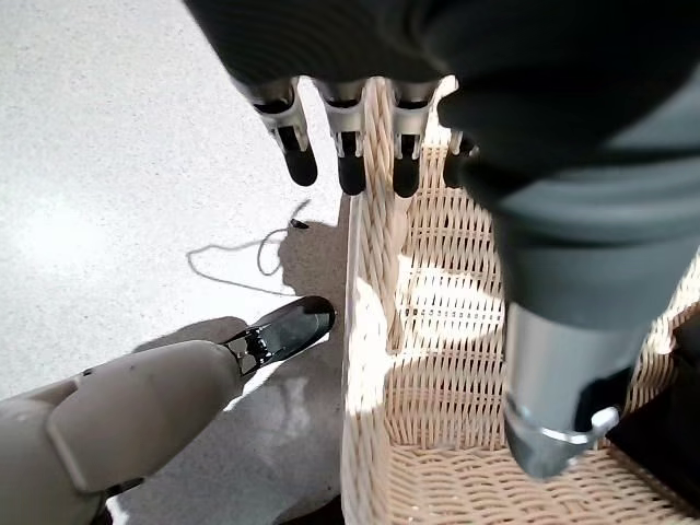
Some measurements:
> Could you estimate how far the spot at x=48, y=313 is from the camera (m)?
Around 0.474 metres
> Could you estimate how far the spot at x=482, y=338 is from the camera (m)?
Around 0.238 metres
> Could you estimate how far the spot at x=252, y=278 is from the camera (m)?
Around 0.518 metres
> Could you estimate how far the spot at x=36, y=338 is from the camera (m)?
Around 0.469 metres
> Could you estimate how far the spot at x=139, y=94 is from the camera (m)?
Around 0.517 metres
